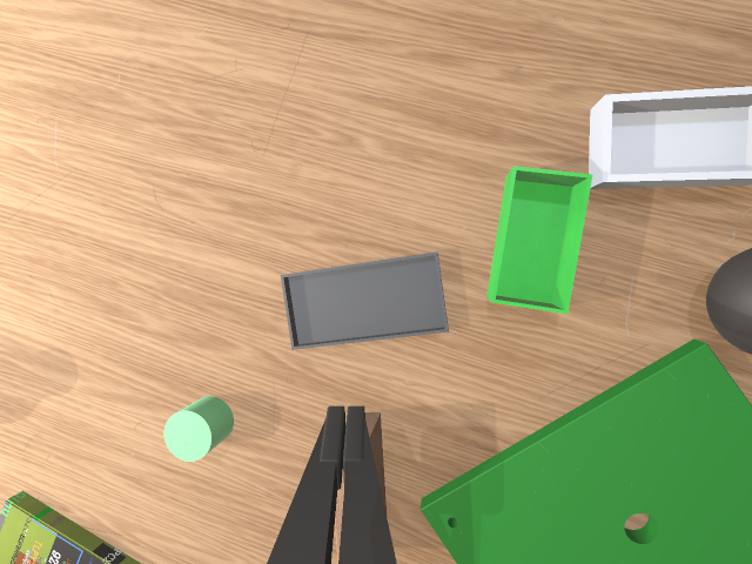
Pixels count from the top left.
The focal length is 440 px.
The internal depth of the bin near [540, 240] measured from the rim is 2.9 cm.
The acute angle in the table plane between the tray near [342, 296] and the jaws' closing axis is 8°.
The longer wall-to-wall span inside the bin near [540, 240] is 6.8 cm.
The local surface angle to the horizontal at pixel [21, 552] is 0°.
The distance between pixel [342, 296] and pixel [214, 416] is 11.1 cm.
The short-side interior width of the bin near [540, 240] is 3.5 cm.
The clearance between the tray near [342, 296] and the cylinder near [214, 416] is 6.4 cm.
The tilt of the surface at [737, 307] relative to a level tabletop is 63°.
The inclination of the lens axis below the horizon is 80°.
